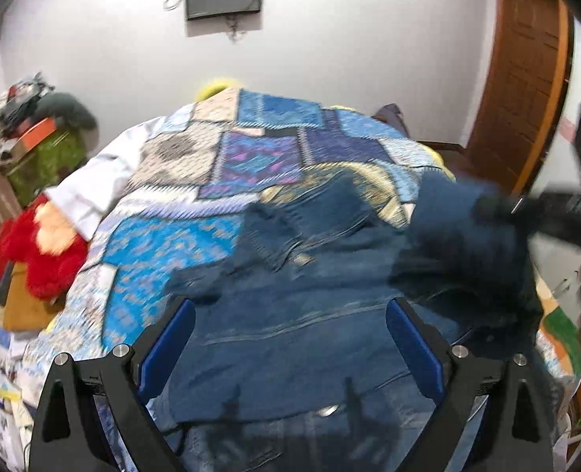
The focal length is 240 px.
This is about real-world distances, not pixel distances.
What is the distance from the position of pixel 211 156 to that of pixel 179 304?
1.661 ft

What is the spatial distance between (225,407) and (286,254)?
0.220m

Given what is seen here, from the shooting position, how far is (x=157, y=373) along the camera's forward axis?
0.220 ft

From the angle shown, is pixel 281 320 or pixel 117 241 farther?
pixel 117 241

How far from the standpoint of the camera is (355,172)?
424 mm

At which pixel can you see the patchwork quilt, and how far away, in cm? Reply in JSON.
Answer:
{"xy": [226, 167], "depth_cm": 51.9}

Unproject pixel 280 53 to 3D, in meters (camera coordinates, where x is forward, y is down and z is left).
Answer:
(1.134, -1.063, 0.060)

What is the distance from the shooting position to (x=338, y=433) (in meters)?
0.168

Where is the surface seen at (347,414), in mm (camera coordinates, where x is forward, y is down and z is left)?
(184, 172, -54)

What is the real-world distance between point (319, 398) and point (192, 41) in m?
1.558

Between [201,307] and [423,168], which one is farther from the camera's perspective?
[423,168]

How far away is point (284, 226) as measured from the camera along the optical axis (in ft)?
1.194

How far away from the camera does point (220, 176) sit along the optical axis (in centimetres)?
49.3

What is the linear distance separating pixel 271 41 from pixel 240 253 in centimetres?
133.9

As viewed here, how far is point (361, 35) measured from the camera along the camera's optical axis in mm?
1090

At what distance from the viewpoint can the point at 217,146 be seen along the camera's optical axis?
0.557 metres

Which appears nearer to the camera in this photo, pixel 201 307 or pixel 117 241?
pixel 201 307

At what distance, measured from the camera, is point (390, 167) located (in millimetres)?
460
